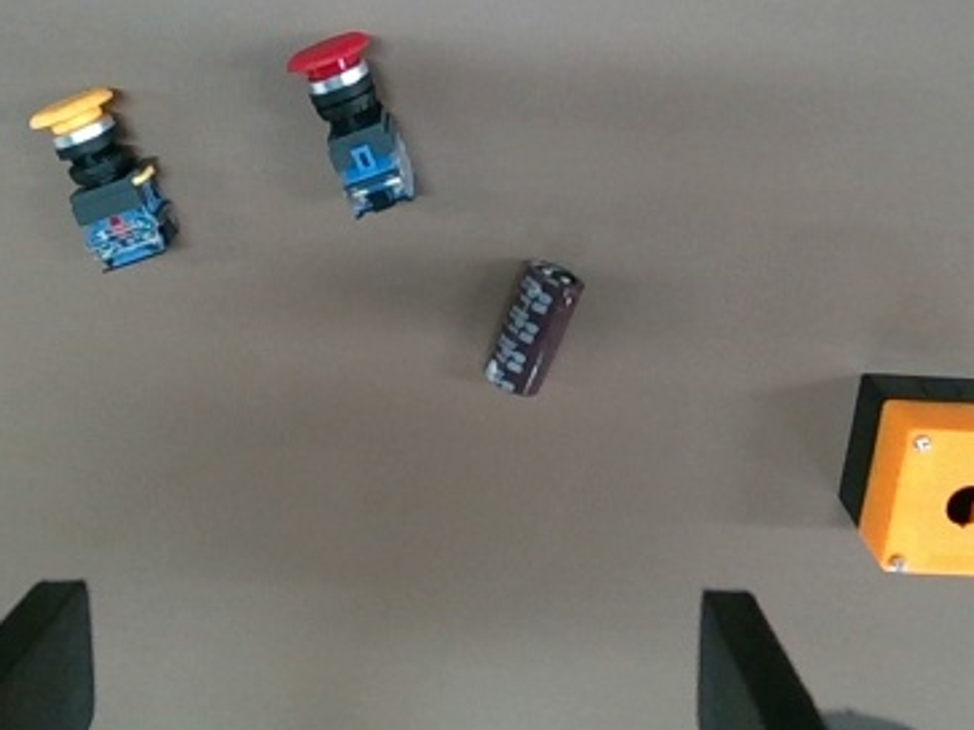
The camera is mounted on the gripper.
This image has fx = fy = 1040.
Q1. how far are the fingertips from the red-capped button near (347, 127)? A rough figure will do. Reply in plain English.
A1. Right now, the red-capped button near (347, 127) is 33 centimetres from the gripper tips.

Q2. Relative to the TCP, is the orange-capped button near (100, 183) off to the right?
A2. no

Q3. Camera-to-orange-capped button near (100, 183) range? A rough figure will do. Reply in plain English.
A3. The image puts the orange-capped button near (100, 183) at a depth of 48 centimetres.

Q4. By how much should the gripper move forward to bring its tips level with the orange box near (945, 481)? A rough figure will do. Reply in plain English.
A4. Only counting the approach direction, the orange box near (945, 481) is forward of the fingertip plane by 31 centimetres.

Q5. Please say whether the orange box near (945, 481) lies to the right of the robot's hand.
A5. yes

